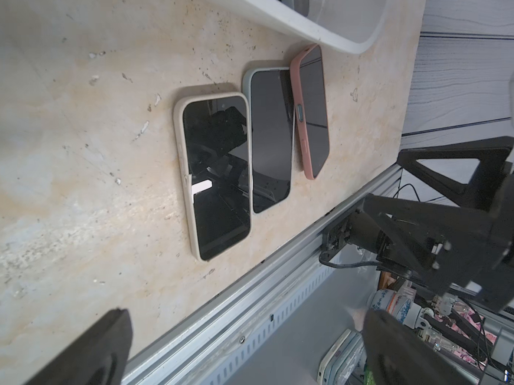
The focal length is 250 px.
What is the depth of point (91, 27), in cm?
15.1
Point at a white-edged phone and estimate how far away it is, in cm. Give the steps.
Location: (212, 126)
Endpoints: (209, 94), (227, 248)
Size in the image = √((227 − 209)² + (248 − 94)²) = 155 px
True size ≈ 14.6 cm
Distance = focal length × true size ÷ size in the image = 250 × 14.6 ÷ 155 = 23.5 cm
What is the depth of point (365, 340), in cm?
8.7
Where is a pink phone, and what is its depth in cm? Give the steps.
Location: (306, 65)
Endpoints: (304, 49), (317, 175)
Size in the image = √((317 − 304)² + (175 − 49)²) = 127 px
True size ≈ 15.8 cm
Distance = focal length × true size ÷ size in the image = 250 × 15.8 ÷ 127 = 31.1 cm
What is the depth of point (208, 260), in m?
0.25
